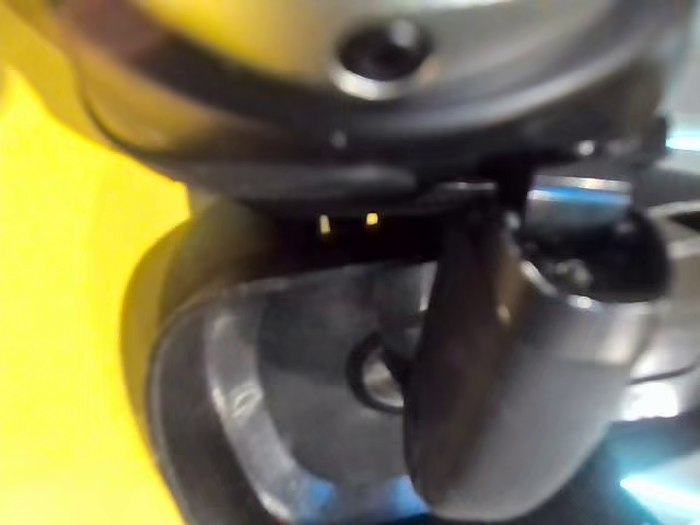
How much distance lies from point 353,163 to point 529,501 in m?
0.070

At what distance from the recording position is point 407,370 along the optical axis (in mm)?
106

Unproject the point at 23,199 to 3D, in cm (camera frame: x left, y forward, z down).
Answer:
(8.5, 8.0, -2.0)

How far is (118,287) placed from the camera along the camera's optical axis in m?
0.095

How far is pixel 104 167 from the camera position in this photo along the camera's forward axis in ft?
0.278

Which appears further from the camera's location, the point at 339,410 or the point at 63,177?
the point at 339,410

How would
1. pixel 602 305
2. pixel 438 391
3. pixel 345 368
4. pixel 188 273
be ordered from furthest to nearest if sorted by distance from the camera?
1. pixel 345 368
2. pixel 188 273
3. pixel 438 391
4. pixel 602 305

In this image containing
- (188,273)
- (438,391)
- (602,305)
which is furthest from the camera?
(188,273)

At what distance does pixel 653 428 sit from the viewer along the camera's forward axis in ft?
0.526

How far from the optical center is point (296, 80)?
1.78 inches

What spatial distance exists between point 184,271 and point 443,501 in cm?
8.3

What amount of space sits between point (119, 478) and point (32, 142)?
10.6 centimetres

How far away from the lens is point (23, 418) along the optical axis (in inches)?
3.63

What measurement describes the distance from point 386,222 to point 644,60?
0.050 metres

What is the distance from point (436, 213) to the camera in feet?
0.216

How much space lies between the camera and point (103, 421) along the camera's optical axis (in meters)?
0.104

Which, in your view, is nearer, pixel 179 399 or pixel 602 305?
pixel 602 305

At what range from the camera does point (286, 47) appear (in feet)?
0.139

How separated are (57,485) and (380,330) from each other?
11.3cm

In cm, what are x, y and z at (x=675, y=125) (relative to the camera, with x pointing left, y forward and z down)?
(-12.5, 12.9, -6.3)

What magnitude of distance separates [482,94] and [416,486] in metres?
0.080

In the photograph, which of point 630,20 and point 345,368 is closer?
point 630,20

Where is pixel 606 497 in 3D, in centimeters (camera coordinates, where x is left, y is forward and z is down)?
(-10.1, 13.5, 9.1)
